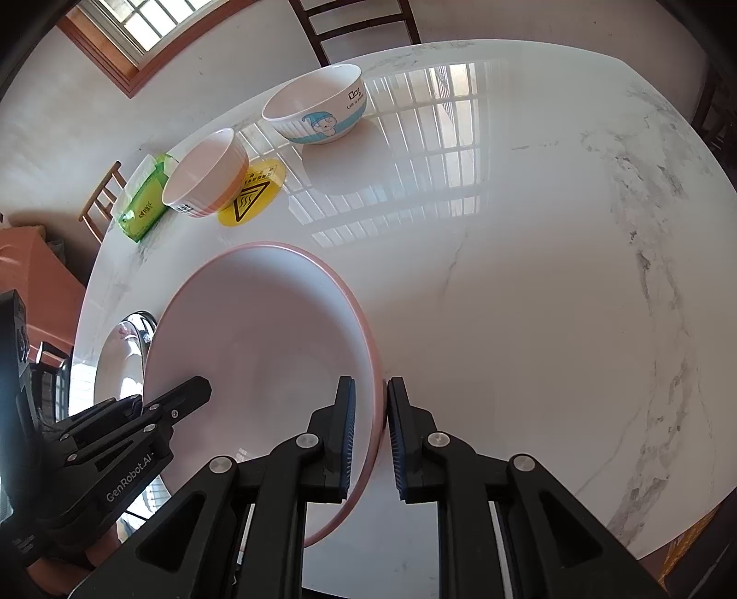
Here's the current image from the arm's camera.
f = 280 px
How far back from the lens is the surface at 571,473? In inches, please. About 4.6 in.
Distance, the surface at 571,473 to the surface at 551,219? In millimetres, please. About 175 mm apart.
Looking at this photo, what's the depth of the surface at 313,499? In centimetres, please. Estimated at 6.5 cm.
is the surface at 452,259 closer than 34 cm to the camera Yes
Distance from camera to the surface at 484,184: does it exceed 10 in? No
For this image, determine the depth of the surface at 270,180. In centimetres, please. Close to 27.6 cm.
